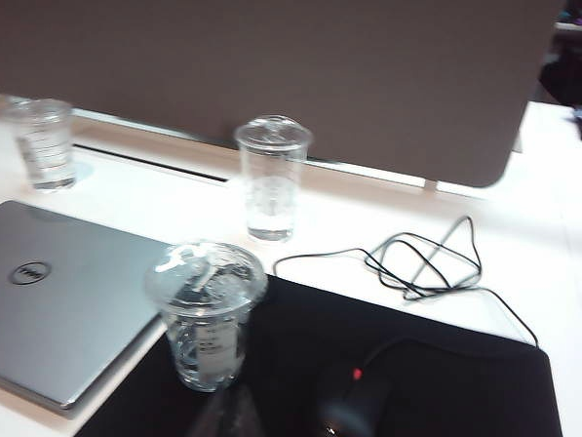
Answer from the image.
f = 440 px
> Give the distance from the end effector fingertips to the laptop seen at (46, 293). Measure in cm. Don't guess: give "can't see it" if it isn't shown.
43.4 cm.
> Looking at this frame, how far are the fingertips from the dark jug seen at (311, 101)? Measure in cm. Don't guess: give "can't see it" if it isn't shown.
can't see it
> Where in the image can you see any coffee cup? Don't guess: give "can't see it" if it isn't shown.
(207, 313)
